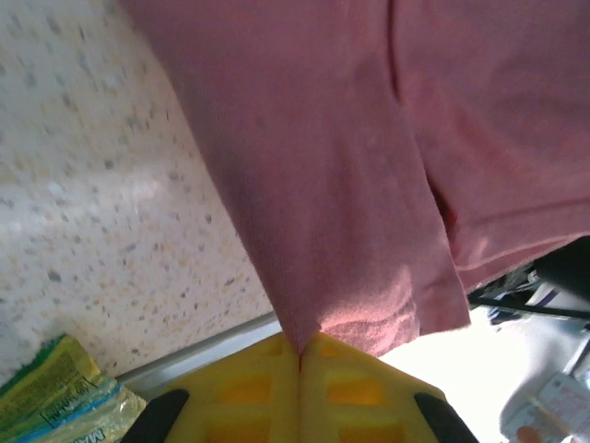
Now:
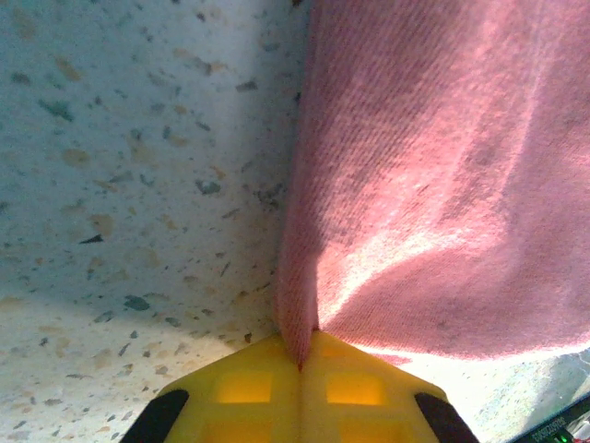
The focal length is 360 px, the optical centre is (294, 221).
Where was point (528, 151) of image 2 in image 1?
out of view
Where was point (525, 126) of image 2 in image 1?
out of view
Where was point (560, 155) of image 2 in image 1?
out of view
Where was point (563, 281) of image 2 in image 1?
out of view
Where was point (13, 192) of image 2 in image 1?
out of view
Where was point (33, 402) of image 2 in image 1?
out of view
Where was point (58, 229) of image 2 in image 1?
out of view
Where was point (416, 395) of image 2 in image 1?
on the gripper
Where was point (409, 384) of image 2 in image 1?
on the gripper
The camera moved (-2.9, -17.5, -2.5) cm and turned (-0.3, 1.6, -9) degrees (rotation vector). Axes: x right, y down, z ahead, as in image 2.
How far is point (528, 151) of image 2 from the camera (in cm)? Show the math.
Match in image 1: out of view, so can't triangulate
Estimated depth ≈ 8.6 cm
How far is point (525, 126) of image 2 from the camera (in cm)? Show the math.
Match in image 1: out of view, so can't triangulate
Estimated depth ≈ 7.9 cm
